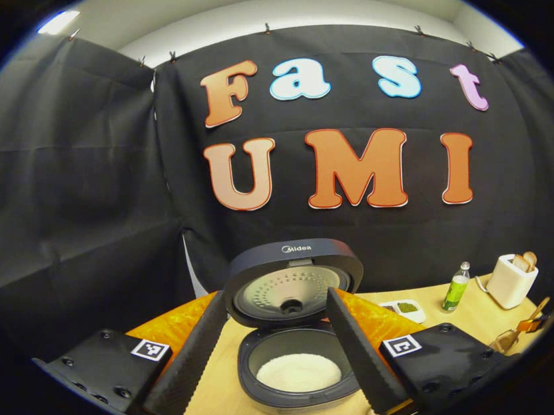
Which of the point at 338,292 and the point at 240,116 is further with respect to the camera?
the point at 240,116

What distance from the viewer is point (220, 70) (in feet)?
2.69

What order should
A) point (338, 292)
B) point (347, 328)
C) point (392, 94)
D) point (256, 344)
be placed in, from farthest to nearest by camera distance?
1. point (392, 94)
2. point (256, 344)
3. point (338, 292)
4. point (347, 328)

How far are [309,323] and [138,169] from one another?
94.5cm

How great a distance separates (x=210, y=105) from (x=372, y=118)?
2.393ft

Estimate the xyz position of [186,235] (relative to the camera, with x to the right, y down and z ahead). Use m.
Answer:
(-0.497, 0.175, 1.083)

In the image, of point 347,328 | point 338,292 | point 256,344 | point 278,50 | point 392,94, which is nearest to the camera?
point 347,328

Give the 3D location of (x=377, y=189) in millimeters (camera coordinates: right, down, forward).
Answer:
(357, -69, 691)

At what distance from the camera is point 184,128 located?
990 millimetres

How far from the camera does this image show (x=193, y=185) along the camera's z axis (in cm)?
104.1

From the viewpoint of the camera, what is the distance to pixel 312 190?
79.3 cm

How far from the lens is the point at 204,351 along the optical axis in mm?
85

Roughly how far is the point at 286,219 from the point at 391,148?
51.3 centimetres

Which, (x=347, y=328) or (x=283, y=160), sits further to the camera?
(x=283, y=160)

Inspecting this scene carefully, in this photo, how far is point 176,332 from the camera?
0.277ft

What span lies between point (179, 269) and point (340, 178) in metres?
0.93

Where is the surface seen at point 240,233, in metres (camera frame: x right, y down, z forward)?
(-0.173, 0.141, 0.984)

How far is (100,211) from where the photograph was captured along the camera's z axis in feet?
1.86

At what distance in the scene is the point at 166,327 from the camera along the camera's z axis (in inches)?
3.47

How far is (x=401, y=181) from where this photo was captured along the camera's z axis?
0.65m

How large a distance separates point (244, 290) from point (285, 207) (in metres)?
0.56

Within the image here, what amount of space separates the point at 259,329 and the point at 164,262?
70.1 cm
